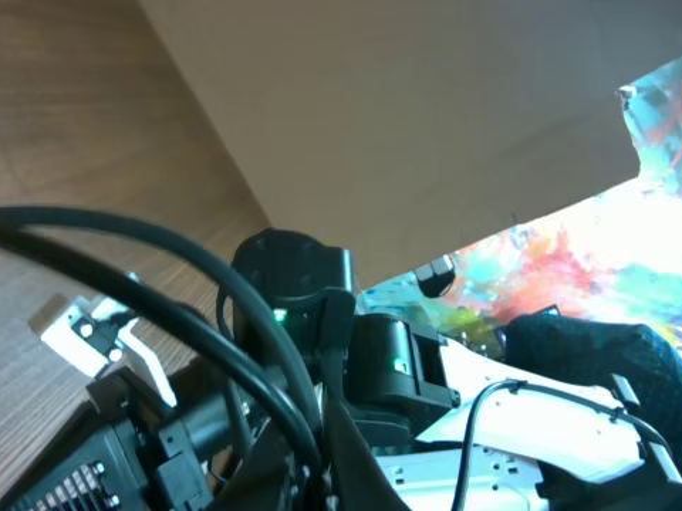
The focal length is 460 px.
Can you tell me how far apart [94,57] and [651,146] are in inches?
88.54

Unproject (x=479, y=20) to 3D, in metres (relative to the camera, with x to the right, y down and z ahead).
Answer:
(0.226, -0.386, 0.766)

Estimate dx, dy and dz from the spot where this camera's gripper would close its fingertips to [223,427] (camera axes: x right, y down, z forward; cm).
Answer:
(-6.1, 6.4, 16.2)

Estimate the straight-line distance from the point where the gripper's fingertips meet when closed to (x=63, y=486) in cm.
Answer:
22.1

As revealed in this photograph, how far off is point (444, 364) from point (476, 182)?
614 mm

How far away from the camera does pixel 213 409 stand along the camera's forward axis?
255 mm

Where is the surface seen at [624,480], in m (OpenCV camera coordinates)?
(0.215, 0.171, 0.358)

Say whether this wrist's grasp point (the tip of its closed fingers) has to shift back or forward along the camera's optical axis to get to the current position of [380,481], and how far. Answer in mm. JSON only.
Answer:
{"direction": "back", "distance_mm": 34}

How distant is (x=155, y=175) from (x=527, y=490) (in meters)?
0.601

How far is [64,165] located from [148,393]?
1.303ft

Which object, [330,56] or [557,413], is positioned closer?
[557,413]

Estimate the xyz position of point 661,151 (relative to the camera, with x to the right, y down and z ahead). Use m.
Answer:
(1.403, -0.459, 2.081)

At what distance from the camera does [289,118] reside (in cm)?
87.6

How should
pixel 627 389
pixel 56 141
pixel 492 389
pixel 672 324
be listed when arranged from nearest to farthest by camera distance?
pixel 492 389 < pixel 627 389 < pixel 56 141 < pixel 672 324

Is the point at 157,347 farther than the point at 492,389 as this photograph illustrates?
Yes

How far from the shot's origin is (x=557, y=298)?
2390 mm

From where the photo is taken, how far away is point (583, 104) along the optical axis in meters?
0.790

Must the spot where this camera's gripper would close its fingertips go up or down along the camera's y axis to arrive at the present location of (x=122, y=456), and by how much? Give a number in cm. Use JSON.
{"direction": "down", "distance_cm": 6.9}

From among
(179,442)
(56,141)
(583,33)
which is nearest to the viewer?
(179,442)

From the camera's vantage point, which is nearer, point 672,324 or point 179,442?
point 179,442

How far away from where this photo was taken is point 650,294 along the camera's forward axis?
88.92 inches

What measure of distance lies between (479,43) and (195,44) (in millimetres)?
510

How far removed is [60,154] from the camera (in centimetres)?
52.3

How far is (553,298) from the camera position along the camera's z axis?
239.7 cm

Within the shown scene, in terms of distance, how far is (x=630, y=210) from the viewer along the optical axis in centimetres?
218.5

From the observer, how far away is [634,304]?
228.9cm

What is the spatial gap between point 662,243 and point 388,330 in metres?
2.365
